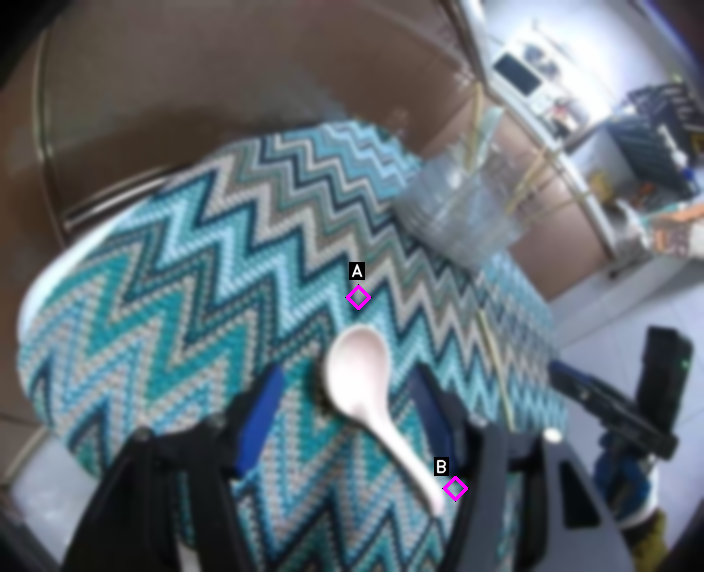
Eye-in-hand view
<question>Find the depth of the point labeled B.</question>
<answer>The point labeled B sits about 153 mm away.</answer>
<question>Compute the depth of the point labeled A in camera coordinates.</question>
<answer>Maybe 195 mm.</answer>
